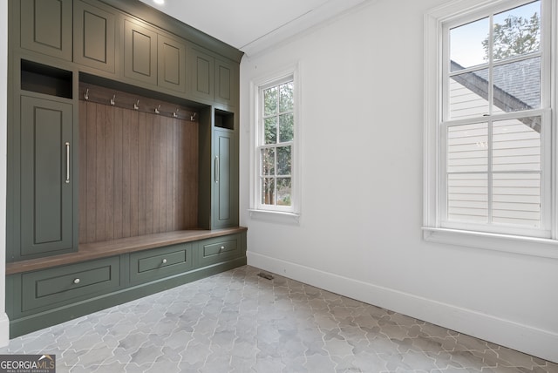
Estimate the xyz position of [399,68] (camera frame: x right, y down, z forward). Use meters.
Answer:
(1.10, -1.08, 2.50)

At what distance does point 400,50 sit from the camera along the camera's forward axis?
249 cm

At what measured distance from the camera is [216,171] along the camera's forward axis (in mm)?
3697

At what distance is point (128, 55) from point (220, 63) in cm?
122

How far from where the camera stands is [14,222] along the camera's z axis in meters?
2.17

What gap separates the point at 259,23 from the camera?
3170 millimetres

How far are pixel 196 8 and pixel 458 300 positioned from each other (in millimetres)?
3694

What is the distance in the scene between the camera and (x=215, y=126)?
389 centimetres

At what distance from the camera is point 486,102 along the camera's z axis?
2148 mm

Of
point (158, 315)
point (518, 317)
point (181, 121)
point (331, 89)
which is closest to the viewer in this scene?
point (518, 317)

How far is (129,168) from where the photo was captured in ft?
10.3

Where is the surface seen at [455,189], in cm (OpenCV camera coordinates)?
(147, 3, 228)

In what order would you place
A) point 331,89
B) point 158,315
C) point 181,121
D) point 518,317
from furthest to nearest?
point 181,121
point 331,89
point 158,315
point 518,317

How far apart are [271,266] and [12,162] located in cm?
276

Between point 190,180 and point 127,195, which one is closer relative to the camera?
point 127,195

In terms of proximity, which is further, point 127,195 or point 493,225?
point 127,195

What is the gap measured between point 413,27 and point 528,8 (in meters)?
0.76

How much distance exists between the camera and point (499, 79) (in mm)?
2098

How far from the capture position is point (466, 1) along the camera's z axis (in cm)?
214

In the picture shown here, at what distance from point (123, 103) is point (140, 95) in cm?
22

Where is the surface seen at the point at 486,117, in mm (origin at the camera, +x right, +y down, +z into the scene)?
(1607, -536, 2119)

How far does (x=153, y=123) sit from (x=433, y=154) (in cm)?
307

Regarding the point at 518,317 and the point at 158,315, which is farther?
the point at 158,315
